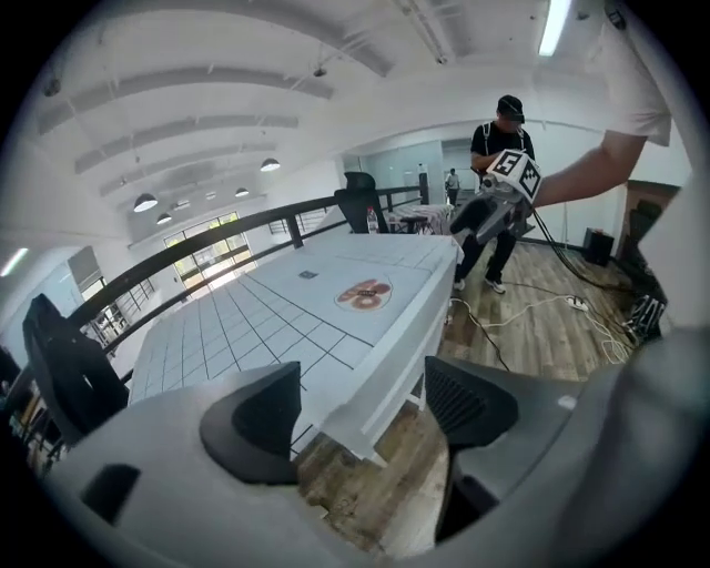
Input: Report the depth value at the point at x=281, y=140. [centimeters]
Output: 378.7 centimeters
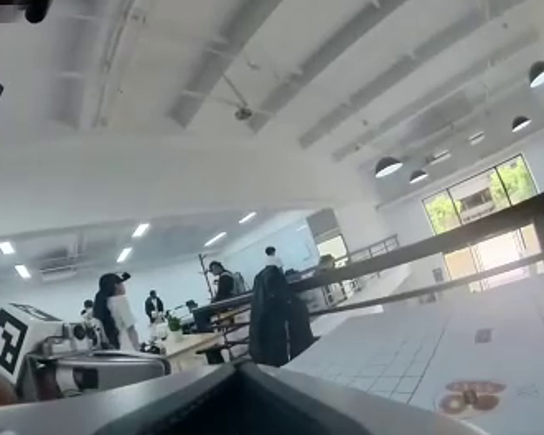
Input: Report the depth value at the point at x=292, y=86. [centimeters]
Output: 370.6 centimeters
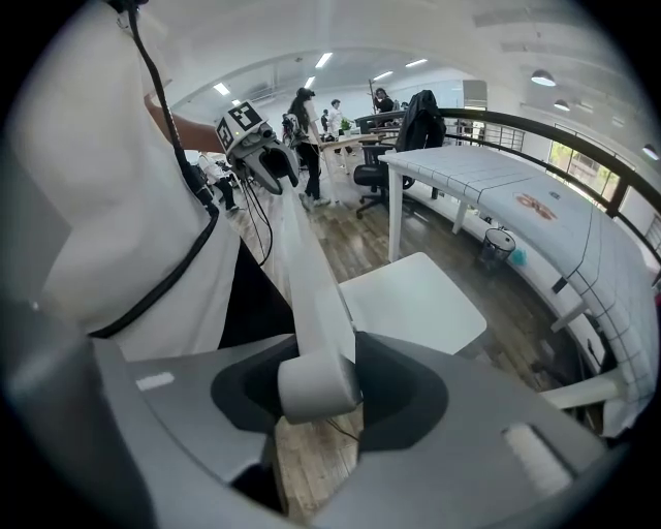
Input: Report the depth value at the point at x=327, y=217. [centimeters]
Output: 190.5 centimeters
